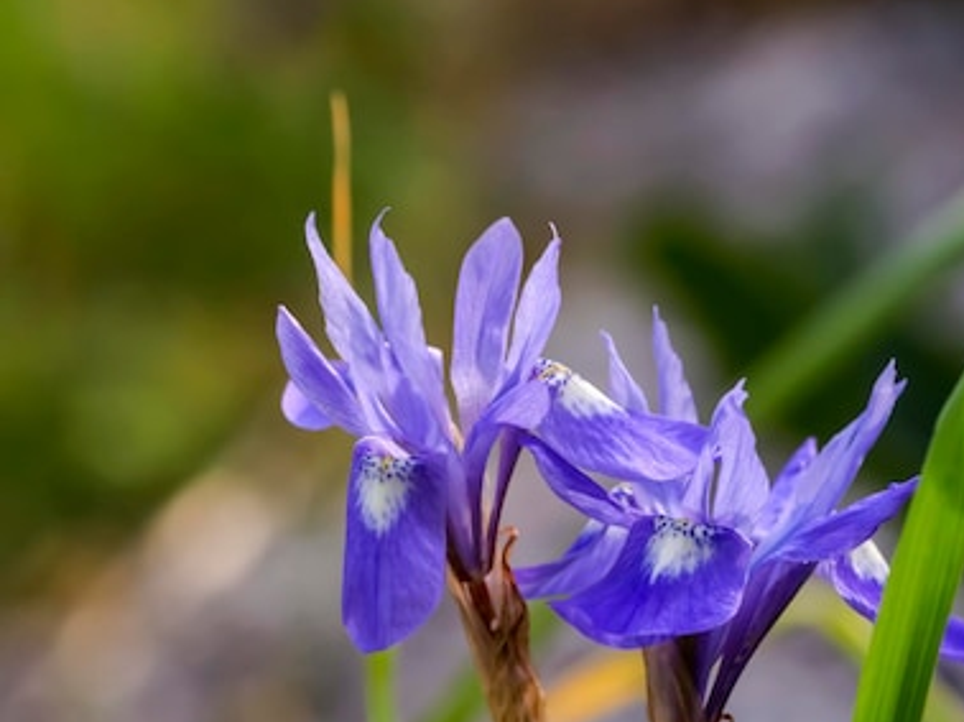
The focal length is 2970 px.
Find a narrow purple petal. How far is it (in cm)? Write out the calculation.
Pixel: (483, 317)
Edge pixels: (465, 427), (501, 220)
Size in the image = √((501 − 465)² + (427 − 220)²) = 210 px
Physical size ≈ 1.8 cm
Distance from the camera = focal length × physical size ÷ size in the image = 2970 × 1.8 ÷ 210 = 25.5 cm
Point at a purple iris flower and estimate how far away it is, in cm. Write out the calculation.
Pixel: (725, 537)
Edge pixels: (521, 572), (909, 496)
Size in the image = √((909 − 521)² + (572 − 496)²) = 395 px
Physical size ≈ 3.2 cm
Distance from the camera = focal length × physical size ÷ size in the image = 2970 × 3.2 ÷ 395 = 24.1 cm
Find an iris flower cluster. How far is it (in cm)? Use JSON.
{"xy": [590, 455], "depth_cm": 23.8}
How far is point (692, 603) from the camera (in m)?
0.23
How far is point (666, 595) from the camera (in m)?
0.23
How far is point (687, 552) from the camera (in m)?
0.24
